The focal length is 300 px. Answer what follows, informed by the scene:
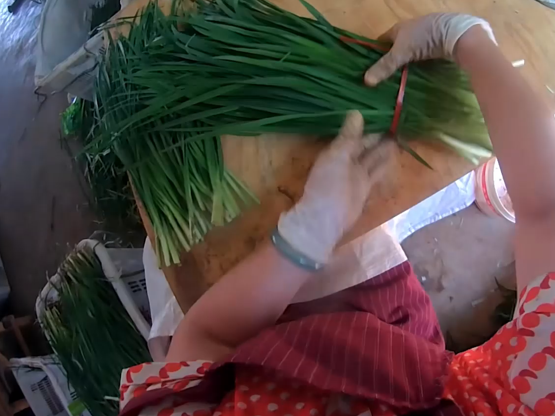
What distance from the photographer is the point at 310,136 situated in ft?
1.192

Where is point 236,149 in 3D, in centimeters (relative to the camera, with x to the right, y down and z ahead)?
(-5.6, -7.7, 39.7)

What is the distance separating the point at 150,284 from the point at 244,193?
305mm

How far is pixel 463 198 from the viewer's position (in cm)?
68.3

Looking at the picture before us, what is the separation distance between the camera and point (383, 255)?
14.65 inches

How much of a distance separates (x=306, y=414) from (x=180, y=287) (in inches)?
10.90

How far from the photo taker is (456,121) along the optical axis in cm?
28.3

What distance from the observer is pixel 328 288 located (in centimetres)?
36.7

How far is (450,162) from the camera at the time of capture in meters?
0.329

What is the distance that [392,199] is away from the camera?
1.136 feet

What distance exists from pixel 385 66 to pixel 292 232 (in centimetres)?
19.2

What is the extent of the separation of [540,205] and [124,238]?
44.89 inches

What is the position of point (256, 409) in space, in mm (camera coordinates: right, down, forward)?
(-22, 144, 180)

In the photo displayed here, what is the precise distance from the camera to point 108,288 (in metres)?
0.606

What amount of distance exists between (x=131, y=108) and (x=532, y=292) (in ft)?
1.641

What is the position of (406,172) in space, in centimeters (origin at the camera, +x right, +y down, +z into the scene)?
(15.7, -4.3, 34.3)

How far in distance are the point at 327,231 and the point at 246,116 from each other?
7.09 inches

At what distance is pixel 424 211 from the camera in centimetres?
74.9
